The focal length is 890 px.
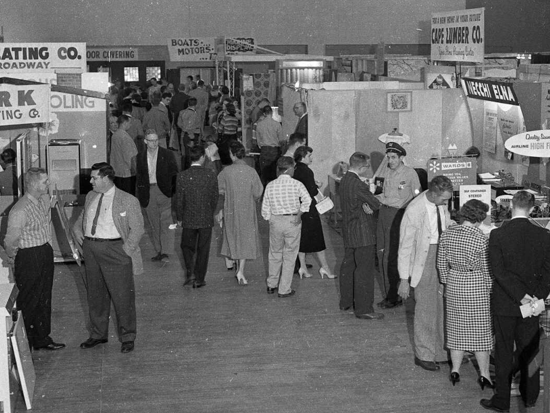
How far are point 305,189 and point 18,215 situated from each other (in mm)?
2768

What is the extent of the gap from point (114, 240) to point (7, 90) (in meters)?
2.55

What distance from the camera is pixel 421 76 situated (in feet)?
55.8

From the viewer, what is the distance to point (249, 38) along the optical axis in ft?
73.9

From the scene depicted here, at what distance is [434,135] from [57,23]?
17329mm

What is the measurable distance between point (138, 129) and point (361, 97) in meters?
4.96

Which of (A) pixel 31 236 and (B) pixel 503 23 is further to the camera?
(B) pixel 503 23

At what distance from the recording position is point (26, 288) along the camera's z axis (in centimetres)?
692

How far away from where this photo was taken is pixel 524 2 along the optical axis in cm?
2799

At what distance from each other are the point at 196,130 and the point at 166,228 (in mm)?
6052

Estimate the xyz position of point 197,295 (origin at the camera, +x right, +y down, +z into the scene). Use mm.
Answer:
(-767, 879, 8854)

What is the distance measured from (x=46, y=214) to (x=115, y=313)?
101 centimetres

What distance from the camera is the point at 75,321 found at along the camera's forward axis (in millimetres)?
8025

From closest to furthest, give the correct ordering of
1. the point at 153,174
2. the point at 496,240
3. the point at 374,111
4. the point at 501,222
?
the point at 496,240 < the point at 501,222 < the point at 153,174 < the point at 374,111

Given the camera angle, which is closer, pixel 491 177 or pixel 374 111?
pixel 491 177

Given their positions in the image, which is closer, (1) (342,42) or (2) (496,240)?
(2) (496,240)

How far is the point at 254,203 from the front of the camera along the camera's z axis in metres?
8.98

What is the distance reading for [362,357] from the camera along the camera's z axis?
6984mm

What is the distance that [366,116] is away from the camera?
39.5ft

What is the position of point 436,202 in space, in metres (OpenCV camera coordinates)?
(1.22, -0.03, 6.69)

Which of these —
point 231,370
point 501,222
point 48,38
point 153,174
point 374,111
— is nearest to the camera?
point 231,370

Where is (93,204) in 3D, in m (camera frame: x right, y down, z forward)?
(-1.41, -0.02, 6.95)

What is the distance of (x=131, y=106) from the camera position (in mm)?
15610
